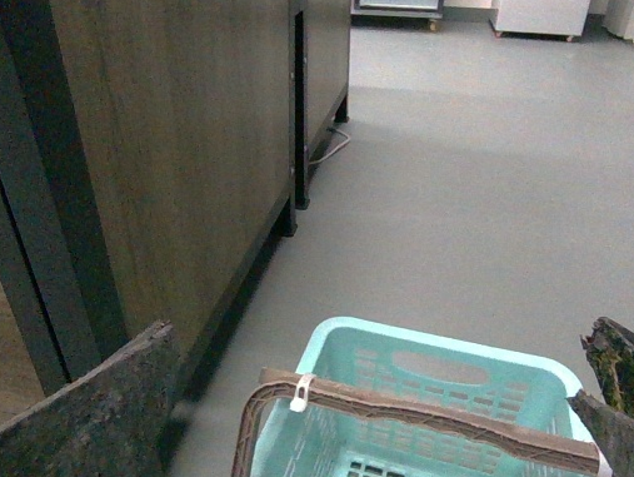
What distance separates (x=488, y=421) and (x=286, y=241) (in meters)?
0.783

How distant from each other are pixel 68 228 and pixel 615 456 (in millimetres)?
346

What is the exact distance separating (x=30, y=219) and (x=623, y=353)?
1.179ft

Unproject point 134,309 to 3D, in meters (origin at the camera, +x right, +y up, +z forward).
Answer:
(-0.161, -0.063, 0.447)

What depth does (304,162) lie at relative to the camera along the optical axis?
3.638 feet

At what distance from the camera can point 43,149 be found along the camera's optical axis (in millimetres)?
313

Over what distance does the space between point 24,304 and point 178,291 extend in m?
0.164

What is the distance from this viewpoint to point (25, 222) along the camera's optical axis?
0.346 meters

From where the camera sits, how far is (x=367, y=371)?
590 millimetres

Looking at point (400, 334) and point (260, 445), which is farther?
point (400, 334)

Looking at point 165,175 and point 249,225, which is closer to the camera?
point 165,175

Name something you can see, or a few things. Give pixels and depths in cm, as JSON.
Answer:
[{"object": "basket", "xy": [430, 356], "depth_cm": 55.3}]

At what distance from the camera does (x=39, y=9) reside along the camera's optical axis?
0.958 ft

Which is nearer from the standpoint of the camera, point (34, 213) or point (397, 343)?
point (34, 213)

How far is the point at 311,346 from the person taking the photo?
527mm

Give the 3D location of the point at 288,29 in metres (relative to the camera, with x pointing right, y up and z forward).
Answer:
(-0.052, 0.377, 0.894)

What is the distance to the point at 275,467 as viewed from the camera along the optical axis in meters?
0.422

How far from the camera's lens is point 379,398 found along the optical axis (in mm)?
340
